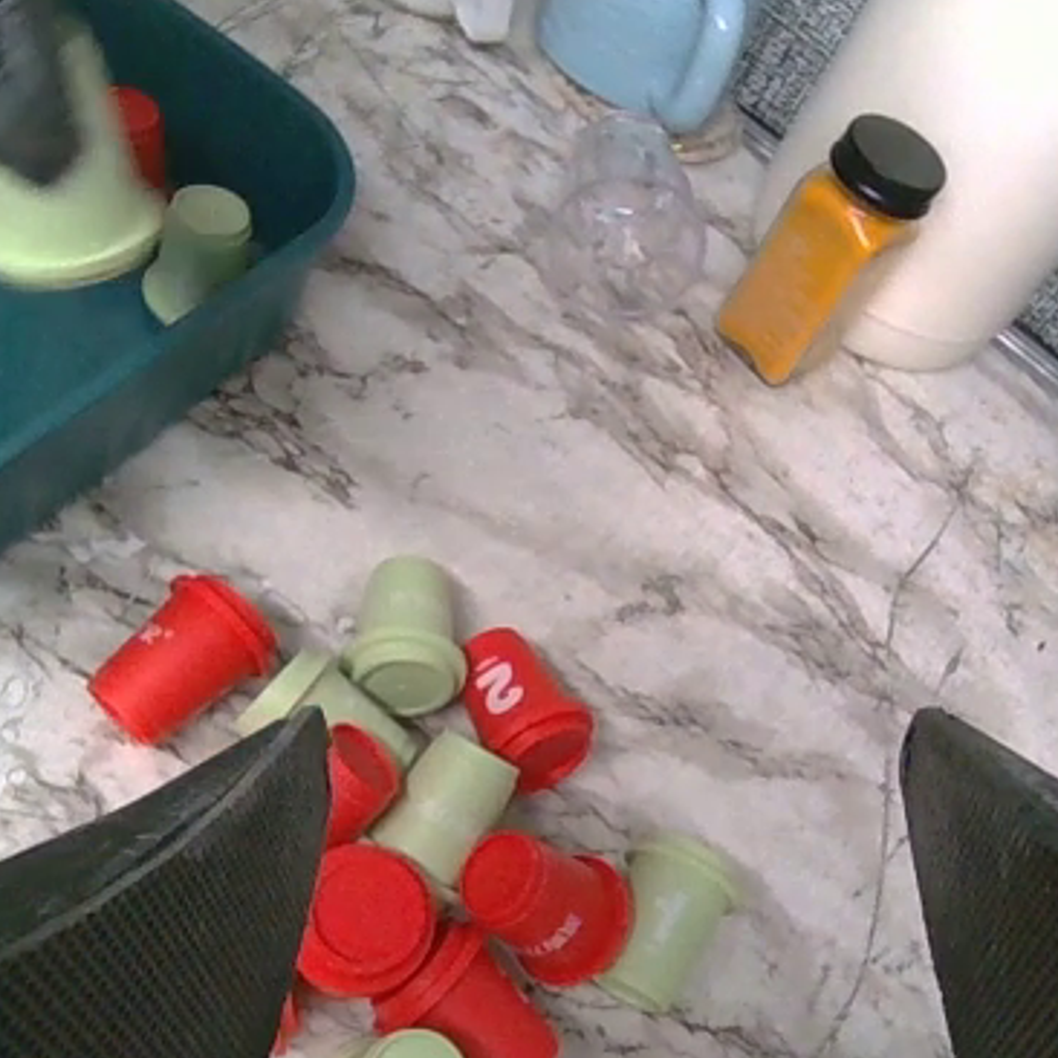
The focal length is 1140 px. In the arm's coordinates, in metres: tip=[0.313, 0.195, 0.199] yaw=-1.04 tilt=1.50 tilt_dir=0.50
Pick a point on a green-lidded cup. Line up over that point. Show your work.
Green-lidded cup: at (680, 880)
Spot straight below the gripper: (386, 1035)
Offset right in the image ≈ 0.078 m
Offset up in the image ≈ 0.052 m
Image right, in the arm's axes = (cos(yaw), sin(yaw)) = (cos(-1.04), sin(-1.04)) = (0.506, -0.862)
Image up, in the arm's axes = (-sin(yaw), cos(yaw)) = (0.862, 0.506)
Move = offset right × image right + offset up × image up = 0.078 × (0.506, -0.862) + 0.052 × (0.862, 0.506) = (0.084, -0.041) m
Goal = tip + move = (0.313, 0.195) + (0.084, -0.041) = (0.397, 0.154) m
Distance to move = √(0.084² + (-0.041)²) = 0.093 m
Lined up before the move (within 0.02 m)? 0.093 ≥ 0.02, so no
